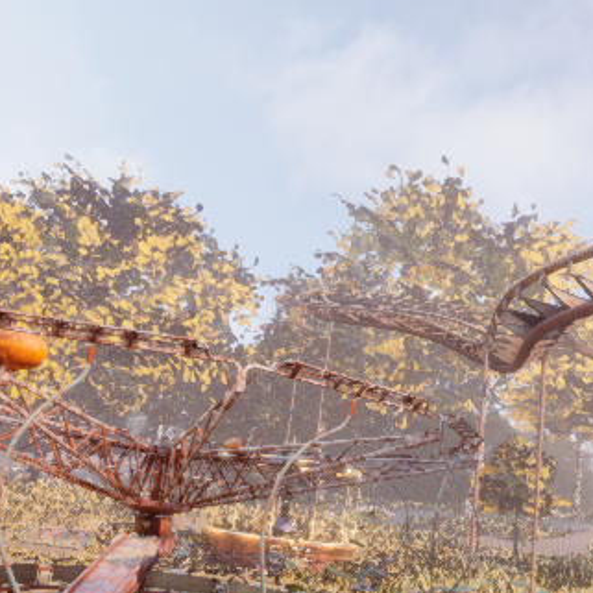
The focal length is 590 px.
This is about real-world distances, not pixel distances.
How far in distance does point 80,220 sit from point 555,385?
46330 millimetres

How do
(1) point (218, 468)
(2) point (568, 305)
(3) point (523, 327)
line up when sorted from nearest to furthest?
1. (1) point (218, 468)
2. (2) point (568, 305)
3. (3) point (523, 327)

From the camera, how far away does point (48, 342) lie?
41.6 metres

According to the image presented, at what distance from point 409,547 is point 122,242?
3855 cm

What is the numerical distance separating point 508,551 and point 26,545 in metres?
30.0

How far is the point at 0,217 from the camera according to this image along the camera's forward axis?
124ft

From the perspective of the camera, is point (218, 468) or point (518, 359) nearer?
point (218, 468)

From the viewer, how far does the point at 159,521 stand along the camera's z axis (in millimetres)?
8935

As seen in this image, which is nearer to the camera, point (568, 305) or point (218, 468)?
point (218, 468)

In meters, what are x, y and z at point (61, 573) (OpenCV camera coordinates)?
(-4.60, 5.49, 11.18)

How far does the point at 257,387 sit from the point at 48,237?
32.4m

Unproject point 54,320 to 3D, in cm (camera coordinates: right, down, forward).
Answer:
(-200, 25, 512)

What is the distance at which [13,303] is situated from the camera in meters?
42.3

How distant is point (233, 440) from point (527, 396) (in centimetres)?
5102

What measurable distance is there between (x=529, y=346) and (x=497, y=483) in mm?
20064

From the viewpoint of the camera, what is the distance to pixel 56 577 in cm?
1112

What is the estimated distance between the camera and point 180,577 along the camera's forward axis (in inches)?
461

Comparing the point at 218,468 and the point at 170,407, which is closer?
the point at 218,468

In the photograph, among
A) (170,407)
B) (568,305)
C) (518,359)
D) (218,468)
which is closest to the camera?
(218,468)

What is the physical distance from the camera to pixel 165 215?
59.4 meters

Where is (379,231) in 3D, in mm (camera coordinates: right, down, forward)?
(10365, -7186, 73678)

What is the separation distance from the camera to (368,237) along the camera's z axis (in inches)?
2816

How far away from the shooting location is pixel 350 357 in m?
66.7
